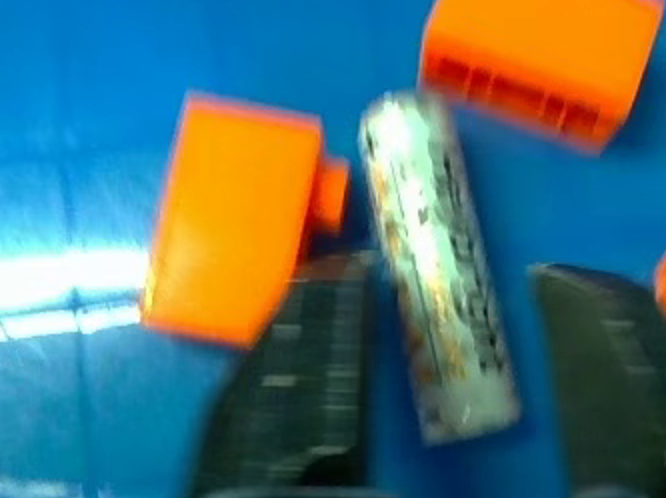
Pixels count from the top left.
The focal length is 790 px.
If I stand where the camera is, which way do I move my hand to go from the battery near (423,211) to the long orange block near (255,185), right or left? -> left
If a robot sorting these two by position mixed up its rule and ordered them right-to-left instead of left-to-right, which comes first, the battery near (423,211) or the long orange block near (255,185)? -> the battery
